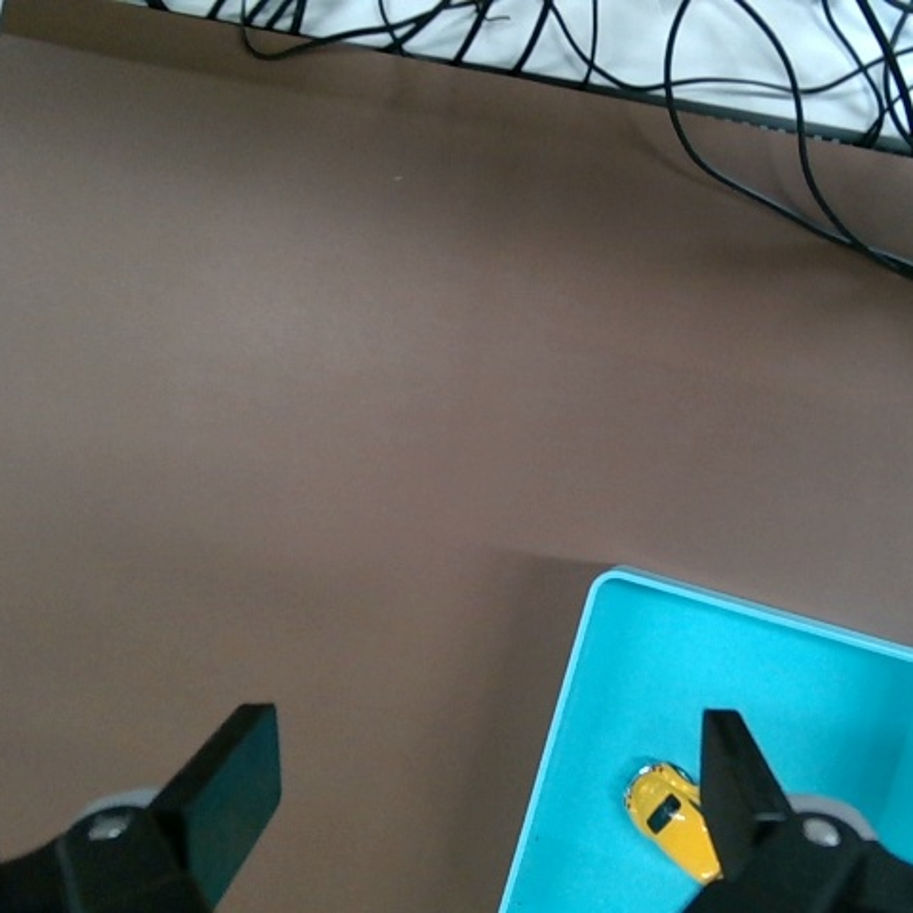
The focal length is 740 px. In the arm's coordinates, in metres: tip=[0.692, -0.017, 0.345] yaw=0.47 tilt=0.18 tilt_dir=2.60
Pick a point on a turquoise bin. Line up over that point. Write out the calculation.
Turquoise bin: at (864, 721)
Spot straight below the gripper: (573, 562)
Gap right in the image ≈ 0.193 m
Gap up in the image ≈ -0.108 m
Image right, in the arm's axes = (cos(yaw), sin(yaw)) = (cos(0.47), sin(0.47)) = (0.892, 0.453)
Image up, in the arm's axes = (-sin(yaw), cos(yaw)) = (-0.453, 0.892)
Move = gap right × image right + gap up × image up = 0.193 × (0.892, 0.453) + (-0.108) × (-0.453, 0.892) = (0.221, -0.009) m
Target = tip + move = (0.692, -0.017) + (0.221, -0.009) = (0.913, -0.026) m
Distance to move = √(0.221² + (-0.009)²) = 0.221 m
Lined up to begin with (within 0.02 m)? 0.221 ≥ 0.02, so no
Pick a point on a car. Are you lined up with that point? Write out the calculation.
Car: at (660, 797)
Spot straight below the gripper: (573, 562)
Gap right in the image ≈ 0.055 m
Gap up in the image ≈ -0.150 m
Image right, in the arm's axes = (cos(yaw), sin(yaw)) = (cos(0.47), sin(0.47)) = (0.892, 0.453)
Image up, in the arm's axes = (-sin(yaw), cos(yaw)) = (-0.453, 0.892)
Move = gap right × image right + gap up × image up = 0.055 × (0.892, 0.453) + (-0.150) × (-0.453, 0.892) = (0.117, -0.109) m
Target = tip + move = (0.692, -0.017) + (0.117, -0.109) = (0.809, -0.126) m
Distance to move = √(0.117² + (-0.109)²) = 0.160 m
Lined up (within 0.02 m)? 0.160 ≥ 0.02, so no
